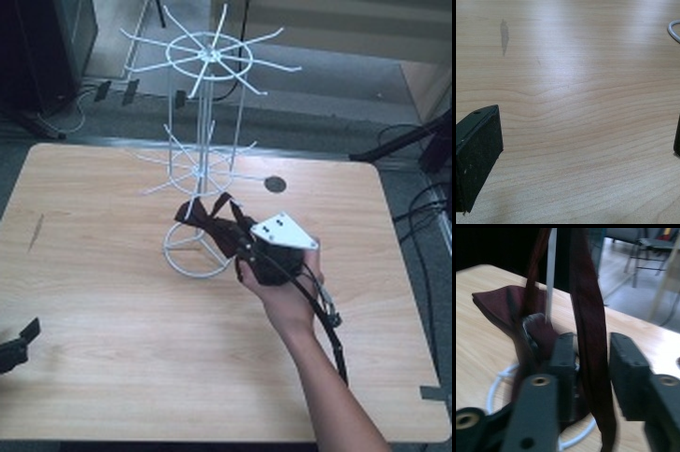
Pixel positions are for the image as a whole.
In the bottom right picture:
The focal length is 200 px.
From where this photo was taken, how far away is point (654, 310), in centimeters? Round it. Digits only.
152
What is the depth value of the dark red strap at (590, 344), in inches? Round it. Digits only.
4
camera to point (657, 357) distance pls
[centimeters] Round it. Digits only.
32
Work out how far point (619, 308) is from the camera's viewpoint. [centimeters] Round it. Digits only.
176
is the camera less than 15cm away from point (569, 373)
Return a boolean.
true
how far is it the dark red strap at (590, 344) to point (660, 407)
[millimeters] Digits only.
45
